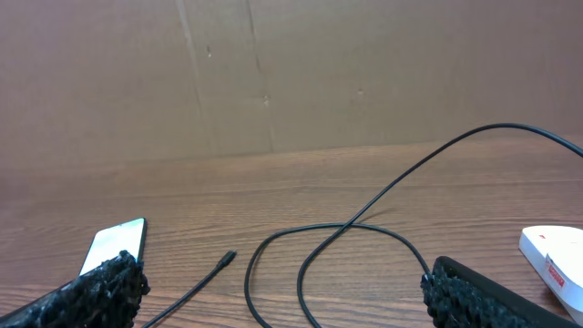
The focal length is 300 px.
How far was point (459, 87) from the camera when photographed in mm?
538

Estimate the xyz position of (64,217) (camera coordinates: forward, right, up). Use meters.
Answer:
(0.533, -0.409, -0.099)

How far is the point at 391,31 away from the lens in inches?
20.50

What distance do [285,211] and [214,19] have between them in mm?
394

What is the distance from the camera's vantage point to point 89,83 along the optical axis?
2.189 feet

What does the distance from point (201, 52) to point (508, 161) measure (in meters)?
0.588

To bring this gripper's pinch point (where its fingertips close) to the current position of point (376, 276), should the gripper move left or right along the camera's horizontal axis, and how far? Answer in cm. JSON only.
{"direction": "right", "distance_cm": 9.3}

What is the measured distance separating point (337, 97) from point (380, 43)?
122 mm

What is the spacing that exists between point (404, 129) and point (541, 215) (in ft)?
0.904

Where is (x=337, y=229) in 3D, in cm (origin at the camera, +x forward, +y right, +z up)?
(39.1, 6.4, -8.8)

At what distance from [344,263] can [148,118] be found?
1.840 feet

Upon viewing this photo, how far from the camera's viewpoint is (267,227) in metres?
0.418

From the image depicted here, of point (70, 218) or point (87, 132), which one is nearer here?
point (70, 218)

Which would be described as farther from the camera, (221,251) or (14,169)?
(14,169)

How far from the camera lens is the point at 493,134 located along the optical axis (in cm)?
56.2

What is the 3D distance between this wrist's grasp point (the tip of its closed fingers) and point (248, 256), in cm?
29.1

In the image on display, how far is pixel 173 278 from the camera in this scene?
0.355 m

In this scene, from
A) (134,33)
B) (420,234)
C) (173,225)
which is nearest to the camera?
(420,234)

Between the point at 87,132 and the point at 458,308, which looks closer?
the point at 458,308

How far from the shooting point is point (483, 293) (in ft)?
0.232

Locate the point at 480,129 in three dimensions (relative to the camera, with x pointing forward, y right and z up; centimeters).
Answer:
(54.2, 35.3, 6.1)

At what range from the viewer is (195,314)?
11.94 inches

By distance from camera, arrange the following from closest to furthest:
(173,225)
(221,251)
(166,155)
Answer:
1. (221,251)
2. (173,225)
3. (166,155)

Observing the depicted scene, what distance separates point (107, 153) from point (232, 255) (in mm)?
554

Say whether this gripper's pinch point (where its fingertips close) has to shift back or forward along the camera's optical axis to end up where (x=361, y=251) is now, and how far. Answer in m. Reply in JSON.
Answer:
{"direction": "forward", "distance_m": 0.253}

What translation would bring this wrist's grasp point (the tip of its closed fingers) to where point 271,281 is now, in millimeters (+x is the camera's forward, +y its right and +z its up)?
(233, -19, -97)

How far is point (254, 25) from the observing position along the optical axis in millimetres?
558
